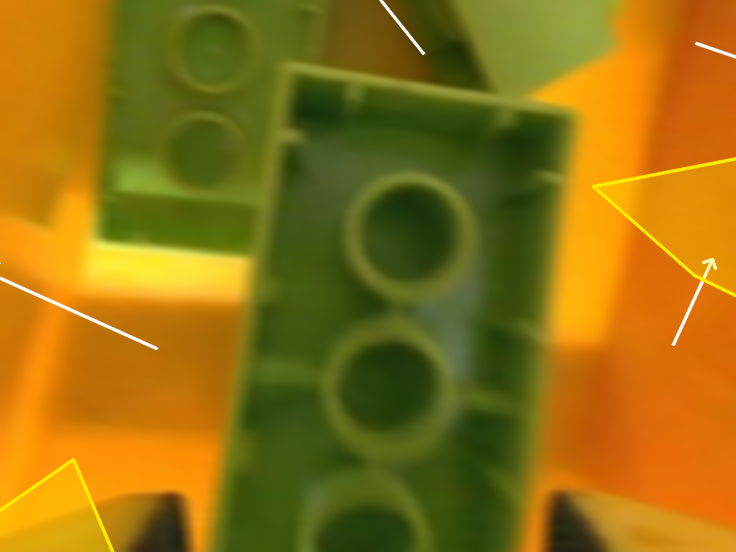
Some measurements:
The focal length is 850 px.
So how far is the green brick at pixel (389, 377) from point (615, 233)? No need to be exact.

0.07 meters

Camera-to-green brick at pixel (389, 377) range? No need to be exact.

0.11 meters

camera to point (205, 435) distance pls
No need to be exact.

0.16 meters

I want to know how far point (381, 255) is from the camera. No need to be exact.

0.11 meters

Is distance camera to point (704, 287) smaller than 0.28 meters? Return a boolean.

True

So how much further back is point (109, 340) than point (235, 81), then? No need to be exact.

0.02 meters

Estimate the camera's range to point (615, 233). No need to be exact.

0.16 meters

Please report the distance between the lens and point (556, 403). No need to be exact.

0.17 meters

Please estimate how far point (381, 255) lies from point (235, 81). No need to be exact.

0.04 meters

